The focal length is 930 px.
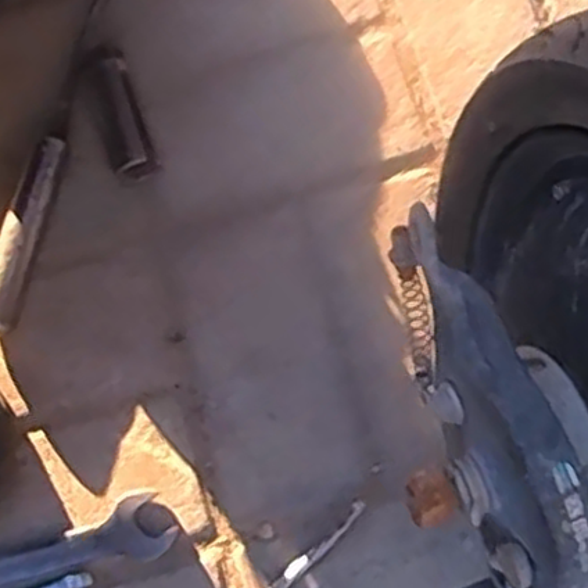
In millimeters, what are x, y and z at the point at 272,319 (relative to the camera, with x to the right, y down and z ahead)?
(-14, 16, 591)

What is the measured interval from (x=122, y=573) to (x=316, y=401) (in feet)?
0.50

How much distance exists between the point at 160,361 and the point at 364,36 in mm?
260

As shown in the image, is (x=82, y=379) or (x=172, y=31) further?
(x=172, y=31)

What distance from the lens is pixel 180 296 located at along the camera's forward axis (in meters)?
0.60

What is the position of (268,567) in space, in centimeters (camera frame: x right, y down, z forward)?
(-1.5, 16.2, 55.3)

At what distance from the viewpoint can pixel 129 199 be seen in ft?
2.02

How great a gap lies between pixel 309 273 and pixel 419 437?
124mm

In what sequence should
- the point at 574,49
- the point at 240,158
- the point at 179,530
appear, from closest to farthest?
1. the point at 574,49
2. the point at 179,530
3. the point at 240,158

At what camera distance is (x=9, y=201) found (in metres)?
0.60

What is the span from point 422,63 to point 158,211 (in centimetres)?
20.4

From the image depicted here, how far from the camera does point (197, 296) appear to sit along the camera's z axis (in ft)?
1.97

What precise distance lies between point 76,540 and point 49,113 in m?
0.27

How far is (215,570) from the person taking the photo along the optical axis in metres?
0.55

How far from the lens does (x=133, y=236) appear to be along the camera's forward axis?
24.04 inches

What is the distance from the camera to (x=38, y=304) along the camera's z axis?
0.59 metres

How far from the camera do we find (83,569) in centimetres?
55.2

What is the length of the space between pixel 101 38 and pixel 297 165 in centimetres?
16.0

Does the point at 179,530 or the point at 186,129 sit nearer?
the point at 179,530

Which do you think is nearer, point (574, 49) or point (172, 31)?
point (574, 49)

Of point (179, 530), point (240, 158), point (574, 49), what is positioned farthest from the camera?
point (240, 158)

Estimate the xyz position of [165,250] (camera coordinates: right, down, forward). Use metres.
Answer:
(-0.083, -0.028, 0.608)

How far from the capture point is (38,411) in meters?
0.58
